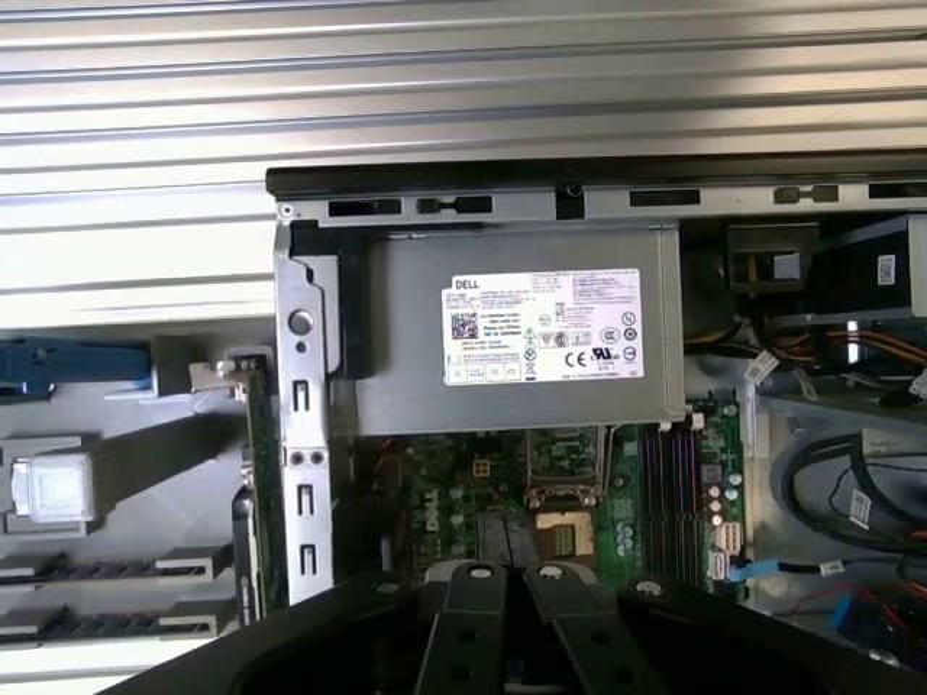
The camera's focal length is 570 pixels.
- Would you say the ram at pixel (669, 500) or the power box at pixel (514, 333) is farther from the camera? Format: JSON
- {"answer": "ram"}
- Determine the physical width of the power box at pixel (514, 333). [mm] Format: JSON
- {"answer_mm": 77}
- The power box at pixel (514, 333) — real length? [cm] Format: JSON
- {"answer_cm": 12.1}
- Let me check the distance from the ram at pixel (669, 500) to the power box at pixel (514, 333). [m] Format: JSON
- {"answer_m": 0.207}
